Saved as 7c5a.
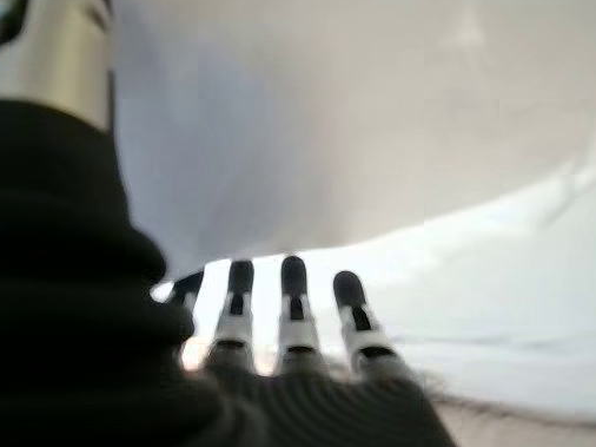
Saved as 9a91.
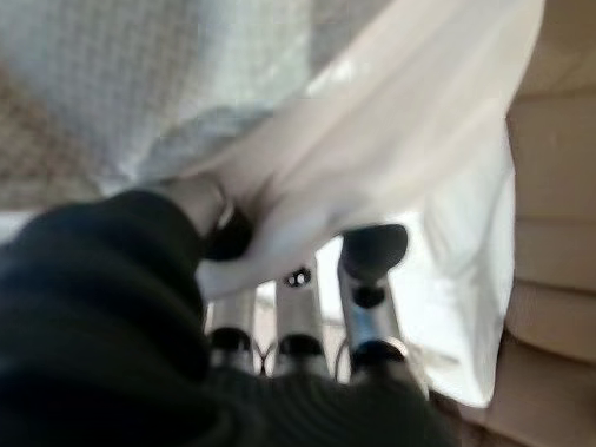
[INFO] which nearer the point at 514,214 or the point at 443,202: The point at 443,202.
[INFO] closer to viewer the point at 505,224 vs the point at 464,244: The point at 464,244.
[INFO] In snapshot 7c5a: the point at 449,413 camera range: 82.5 cm.
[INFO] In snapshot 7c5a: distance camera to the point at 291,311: 12.0 cm.
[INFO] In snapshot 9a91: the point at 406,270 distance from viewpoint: 46.0 cm.
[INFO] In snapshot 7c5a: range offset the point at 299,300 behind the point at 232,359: 3.2 cm.
